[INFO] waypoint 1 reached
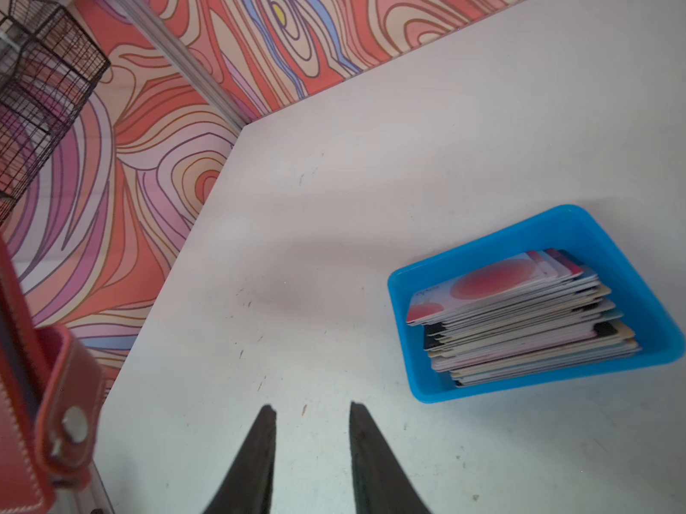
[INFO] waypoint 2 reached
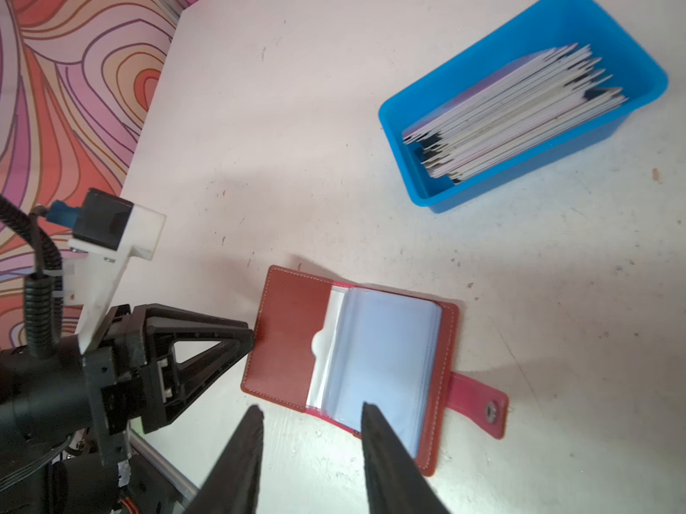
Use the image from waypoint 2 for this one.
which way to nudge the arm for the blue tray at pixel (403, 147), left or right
right

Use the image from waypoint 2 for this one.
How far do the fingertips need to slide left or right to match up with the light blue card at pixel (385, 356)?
right by 5.8 cm

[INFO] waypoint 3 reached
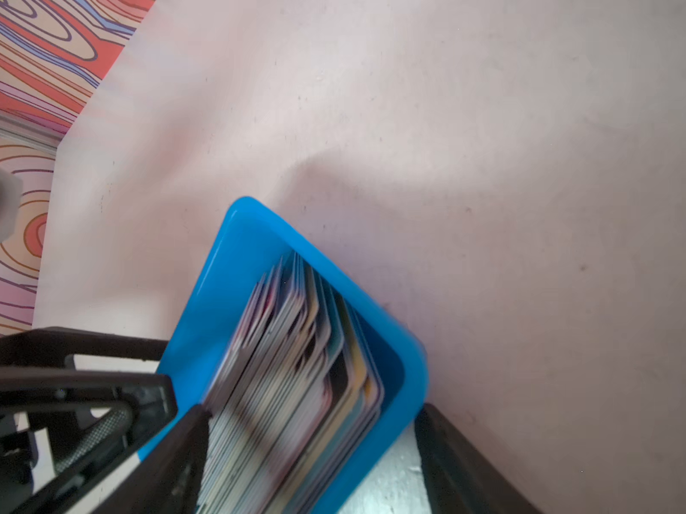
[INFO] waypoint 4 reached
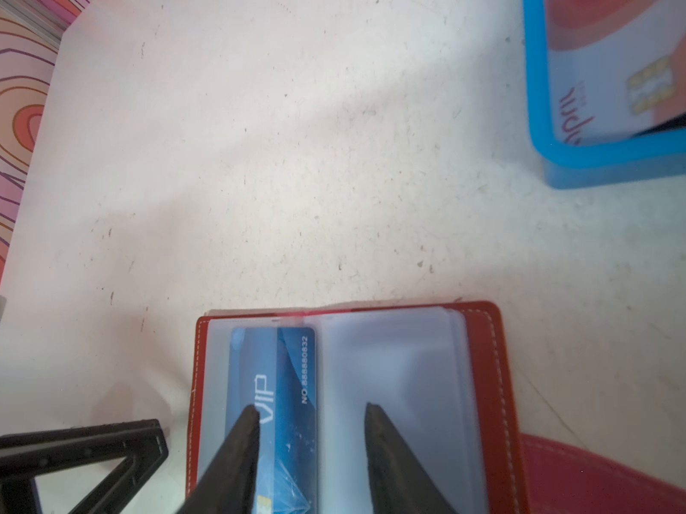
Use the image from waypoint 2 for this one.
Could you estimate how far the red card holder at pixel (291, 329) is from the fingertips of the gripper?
around 14.7 cm

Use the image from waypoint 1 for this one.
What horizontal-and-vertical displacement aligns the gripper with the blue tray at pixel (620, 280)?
right by 17.2 cm, then up by 0.6 cm

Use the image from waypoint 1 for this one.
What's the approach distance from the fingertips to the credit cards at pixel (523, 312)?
around 7.8 cm

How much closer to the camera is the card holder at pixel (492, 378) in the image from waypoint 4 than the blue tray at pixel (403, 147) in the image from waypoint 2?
11.7 cm

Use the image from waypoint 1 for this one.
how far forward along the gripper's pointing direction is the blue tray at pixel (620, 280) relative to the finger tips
around 7.1 cm

